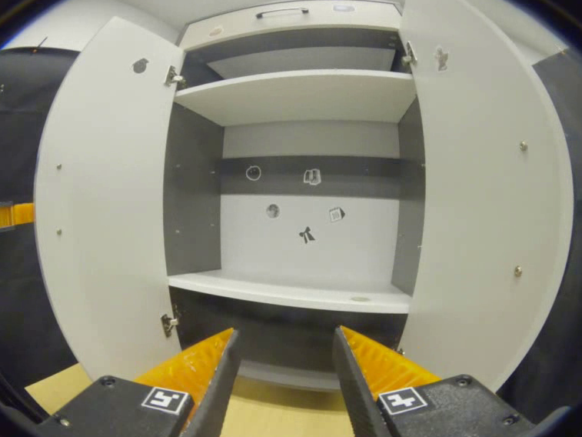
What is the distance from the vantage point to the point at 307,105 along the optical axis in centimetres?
52.8

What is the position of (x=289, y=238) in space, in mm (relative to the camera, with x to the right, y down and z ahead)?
(-4, 63, 693)

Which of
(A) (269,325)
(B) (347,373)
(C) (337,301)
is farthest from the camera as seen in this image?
(A) (269,325)

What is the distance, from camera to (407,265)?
487mm

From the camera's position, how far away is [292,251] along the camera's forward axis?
0.69m

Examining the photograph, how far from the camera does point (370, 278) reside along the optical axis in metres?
0.65

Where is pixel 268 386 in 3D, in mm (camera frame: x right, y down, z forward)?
(-55, 491, 497)

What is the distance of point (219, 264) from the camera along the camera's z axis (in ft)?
2.35

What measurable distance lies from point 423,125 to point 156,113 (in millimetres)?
487

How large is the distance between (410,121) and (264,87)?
0.33m

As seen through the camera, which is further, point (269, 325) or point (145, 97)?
point (269, 325)

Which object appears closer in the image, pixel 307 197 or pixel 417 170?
pixel 417 170

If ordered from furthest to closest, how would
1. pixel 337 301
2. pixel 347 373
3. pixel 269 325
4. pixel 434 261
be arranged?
pixel 269 325, pixel 337 301, pixel 434 261, pixel 347 373

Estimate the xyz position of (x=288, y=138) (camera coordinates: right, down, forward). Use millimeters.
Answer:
(-5, -260, 675)

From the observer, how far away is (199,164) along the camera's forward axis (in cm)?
59.6

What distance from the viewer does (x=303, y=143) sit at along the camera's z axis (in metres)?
0.67

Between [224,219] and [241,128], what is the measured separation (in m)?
0.33

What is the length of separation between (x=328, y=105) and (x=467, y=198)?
430 millimetres

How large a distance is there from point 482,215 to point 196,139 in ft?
2.01

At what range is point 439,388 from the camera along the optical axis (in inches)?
2.30

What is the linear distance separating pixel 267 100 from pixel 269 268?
0.51 metres

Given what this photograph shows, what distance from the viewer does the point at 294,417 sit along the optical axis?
0.38 meters

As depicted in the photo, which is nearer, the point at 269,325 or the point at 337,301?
the point at 337,301
